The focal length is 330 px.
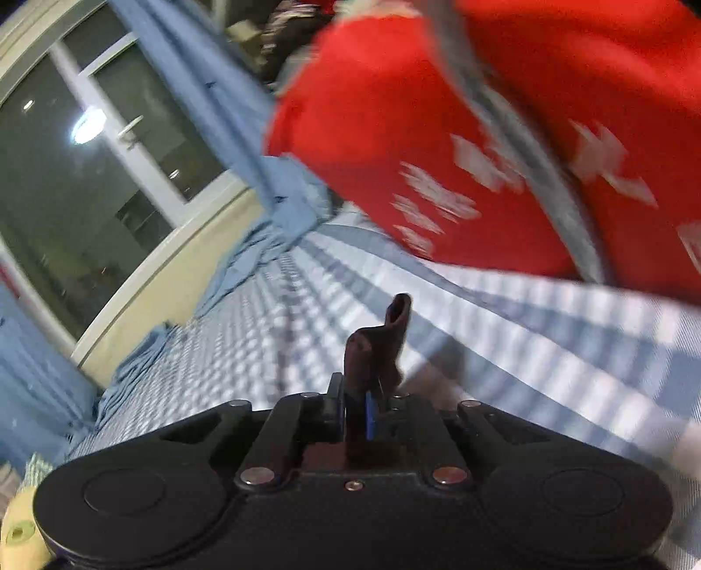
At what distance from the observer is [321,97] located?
244mm

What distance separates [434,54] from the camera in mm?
117

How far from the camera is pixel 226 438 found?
6.8 cm

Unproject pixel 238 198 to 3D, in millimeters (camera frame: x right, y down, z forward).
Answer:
(-456, -402, 1192)

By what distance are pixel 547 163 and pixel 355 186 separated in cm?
21.6

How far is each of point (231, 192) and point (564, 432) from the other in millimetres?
1306

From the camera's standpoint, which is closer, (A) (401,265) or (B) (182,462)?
(B) (182,462)

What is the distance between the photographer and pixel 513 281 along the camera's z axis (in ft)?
0.69

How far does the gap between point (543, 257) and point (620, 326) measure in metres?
0.07

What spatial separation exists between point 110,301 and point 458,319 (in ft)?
4.80

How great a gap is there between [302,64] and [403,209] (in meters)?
0.81

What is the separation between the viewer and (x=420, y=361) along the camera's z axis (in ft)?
0.77

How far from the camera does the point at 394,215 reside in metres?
0.30

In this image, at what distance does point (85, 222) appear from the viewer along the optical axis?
1067 mm

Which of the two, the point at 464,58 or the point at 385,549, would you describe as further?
the point at 464,58

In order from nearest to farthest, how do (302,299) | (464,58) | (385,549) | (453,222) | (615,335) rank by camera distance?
(385,549), (464,58), (615,335), (453,222), (302,299)

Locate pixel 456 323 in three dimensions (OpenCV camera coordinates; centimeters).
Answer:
(7.5, 1.7, 23.0)

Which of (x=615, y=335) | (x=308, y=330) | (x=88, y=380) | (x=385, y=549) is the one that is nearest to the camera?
(x=385, y=549)

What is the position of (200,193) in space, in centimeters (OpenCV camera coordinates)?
(-63.3, -44.0, 118.5)

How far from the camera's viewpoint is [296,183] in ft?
3.09

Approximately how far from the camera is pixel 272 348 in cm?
43.6

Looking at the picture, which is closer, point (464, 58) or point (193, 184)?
point (464, 58)

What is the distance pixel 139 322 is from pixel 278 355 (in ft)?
3.61
